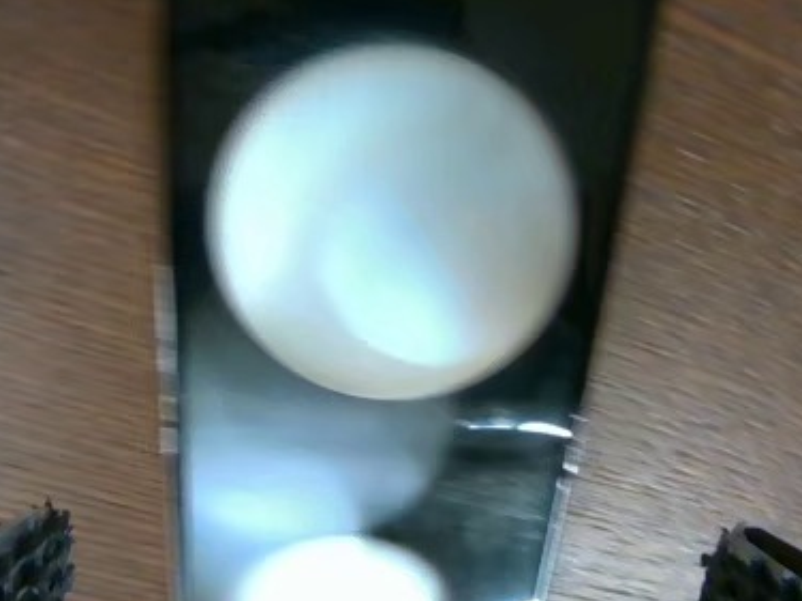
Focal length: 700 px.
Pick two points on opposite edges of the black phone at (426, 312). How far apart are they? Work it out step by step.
Real size ≈ 7.6 cm
Endpoints: (163, 306), (597, 316)
Apparent size = √((597 - 163)² + (316 - 306)²) = 434 px
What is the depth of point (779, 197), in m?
0.120
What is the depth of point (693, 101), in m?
0.114
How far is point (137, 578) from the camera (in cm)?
13.9
